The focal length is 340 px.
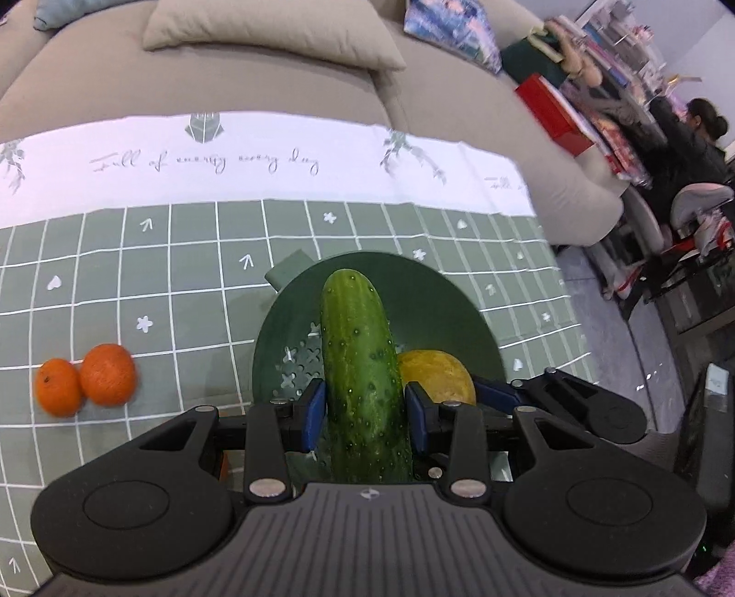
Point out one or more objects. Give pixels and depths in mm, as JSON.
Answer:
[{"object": "cucumber", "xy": [363, 368], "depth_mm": 140}, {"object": "green colander", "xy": [441, 299], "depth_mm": 281}, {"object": "checked cloth", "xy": [184, 257], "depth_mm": 267}]

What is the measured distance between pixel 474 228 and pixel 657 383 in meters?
1.85

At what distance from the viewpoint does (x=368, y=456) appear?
12.4 centimetres

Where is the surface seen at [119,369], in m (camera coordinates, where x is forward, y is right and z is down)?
(0.184, -0.169, 0.042)

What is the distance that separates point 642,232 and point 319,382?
164.2cm

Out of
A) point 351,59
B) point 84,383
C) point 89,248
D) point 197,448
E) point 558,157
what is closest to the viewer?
point 197,448

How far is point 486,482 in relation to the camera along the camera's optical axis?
6.1 cm

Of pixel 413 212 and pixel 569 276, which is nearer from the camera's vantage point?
pixel 413 212

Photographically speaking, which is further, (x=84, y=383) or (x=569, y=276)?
(x=569, y=276)

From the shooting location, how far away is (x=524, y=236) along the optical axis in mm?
488

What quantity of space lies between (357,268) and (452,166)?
32.7cm

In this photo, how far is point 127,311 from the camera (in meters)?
0.23

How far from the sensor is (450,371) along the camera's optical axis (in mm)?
189

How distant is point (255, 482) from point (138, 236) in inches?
11.21

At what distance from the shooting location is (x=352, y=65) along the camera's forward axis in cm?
48.8

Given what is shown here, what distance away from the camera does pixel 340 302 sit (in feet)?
0.52

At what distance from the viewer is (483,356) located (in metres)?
0.27

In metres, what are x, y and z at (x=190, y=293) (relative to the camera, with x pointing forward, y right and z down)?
(0.258, -0.149, -0.011)
